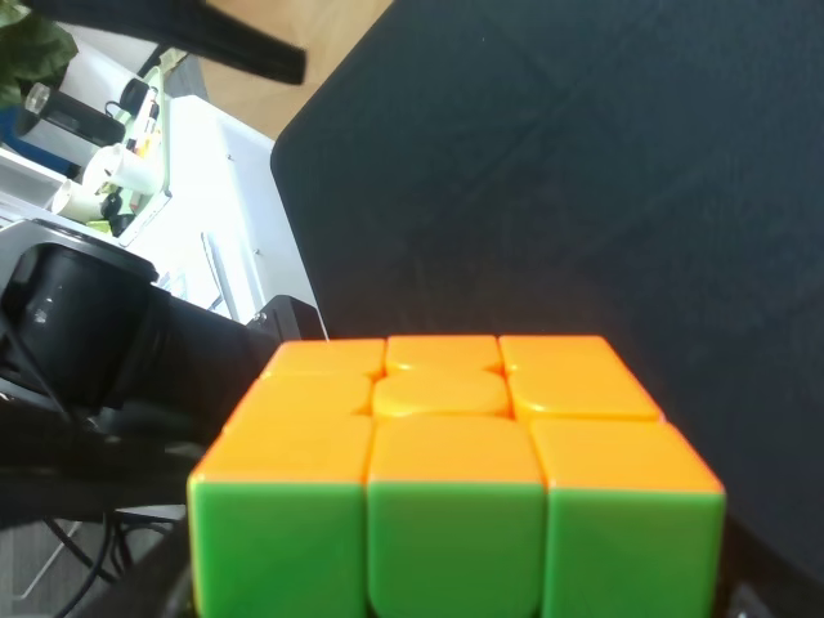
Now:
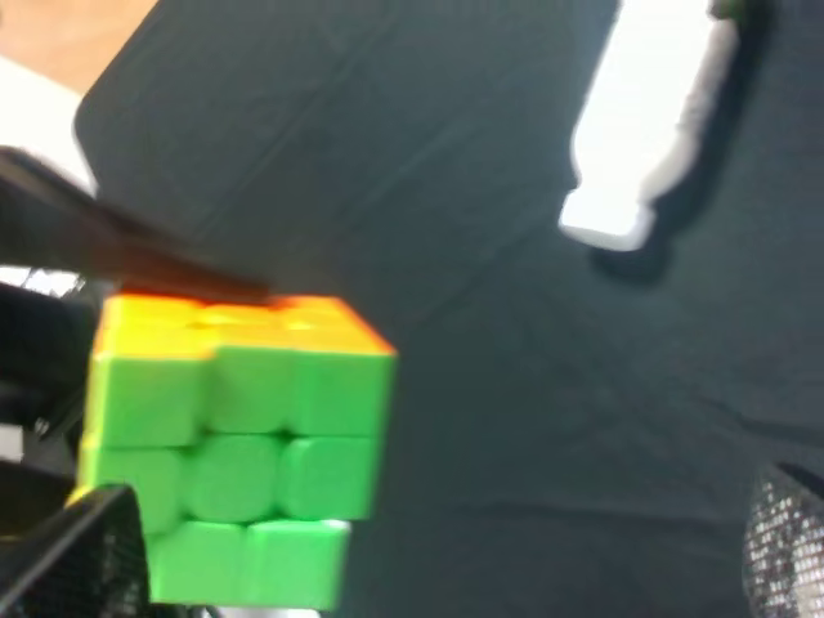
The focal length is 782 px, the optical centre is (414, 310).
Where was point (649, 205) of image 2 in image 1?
out of view
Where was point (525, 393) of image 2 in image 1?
[796, 485]
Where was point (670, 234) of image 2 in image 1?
out of view
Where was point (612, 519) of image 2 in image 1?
out of view
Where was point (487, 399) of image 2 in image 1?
[739, 487]
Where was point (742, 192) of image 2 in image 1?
out of view
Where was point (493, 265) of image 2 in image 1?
[753, 316]
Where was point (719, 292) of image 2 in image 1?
out of view
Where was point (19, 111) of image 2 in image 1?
[218, 146]
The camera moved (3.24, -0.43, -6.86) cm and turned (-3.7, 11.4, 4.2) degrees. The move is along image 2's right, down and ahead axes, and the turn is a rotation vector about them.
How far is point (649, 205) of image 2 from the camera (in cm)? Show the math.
Match in image 1: out of view, so can't triangulate
Depth by eye ≈ 40.8 cm
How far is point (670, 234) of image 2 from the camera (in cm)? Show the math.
Match in image 1: out of view, so can't triangulate
Depth by eye ≈ 39.9 cm
